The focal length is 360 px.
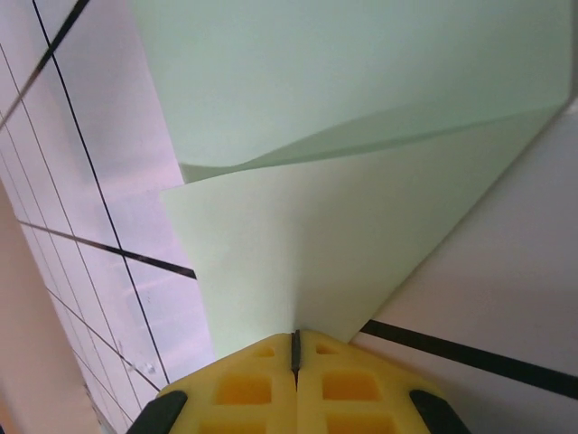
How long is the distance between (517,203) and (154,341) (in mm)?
197

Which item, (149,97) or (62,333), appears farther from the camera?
(62,333)

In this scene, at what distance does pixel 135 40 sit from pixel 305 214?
0.078 m

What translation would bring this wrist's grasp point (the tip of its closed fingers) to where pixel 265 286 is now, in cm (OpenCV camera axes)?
(-0.8, -1.6, 0.5)

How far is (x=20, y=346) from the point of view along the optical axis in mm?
516

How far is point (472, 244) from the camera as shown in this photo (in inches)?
2.16

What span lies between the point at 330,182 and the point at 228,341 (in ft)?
0.270

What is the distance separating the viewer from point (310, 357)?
7.5 centimetres

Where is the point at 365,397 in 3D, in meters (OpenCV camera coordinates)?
(0.015, 0.035, 0.071)

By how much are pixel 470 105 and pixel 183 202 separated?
0.299 feet

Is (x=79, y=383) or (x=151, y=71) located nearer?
(x=151, y=71)

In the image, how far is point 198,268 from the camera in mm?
125

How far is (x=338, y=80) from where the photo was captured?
0.204 ft

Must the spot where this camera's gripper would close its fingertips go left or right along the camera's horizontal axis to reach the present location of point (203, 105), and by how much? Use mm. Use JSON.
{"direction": "left", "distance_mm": 24}

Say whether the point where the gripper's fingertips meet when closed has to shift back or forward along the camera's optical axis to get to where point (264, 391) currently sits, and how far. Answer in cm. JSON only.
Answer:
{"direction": "back", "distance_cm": 2.2}

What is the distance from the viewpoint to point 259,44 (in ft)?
0.236

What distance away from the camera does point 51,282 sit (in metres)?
0.452

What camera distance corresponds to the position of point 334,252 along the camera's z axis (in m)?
0.076

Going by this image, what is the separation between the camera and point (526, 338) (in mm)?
54

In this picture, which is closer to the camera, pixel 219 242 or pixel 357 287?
pixel 357 287

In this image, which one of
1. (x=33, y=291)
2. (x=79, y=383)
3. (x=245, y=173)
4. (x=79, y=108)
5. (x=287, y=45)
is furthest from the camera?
(x=79, y=383)

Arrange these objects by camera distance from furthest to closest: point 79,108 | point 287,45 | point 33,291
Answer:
point 33,291
point 79,108
point 287,45

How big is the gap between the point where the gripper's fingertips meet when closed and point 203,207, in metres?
0.050

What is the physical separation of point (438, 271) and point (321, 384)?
0.030 metres

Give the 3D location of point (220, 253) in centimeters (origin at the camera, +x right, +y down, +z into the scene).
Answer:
(-2.1, 1.0, 11.0)

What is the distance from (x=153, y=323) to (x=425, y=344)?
158 millimetres

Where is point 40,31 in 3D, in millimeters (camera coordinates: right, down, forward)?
(-115, -87, 163)
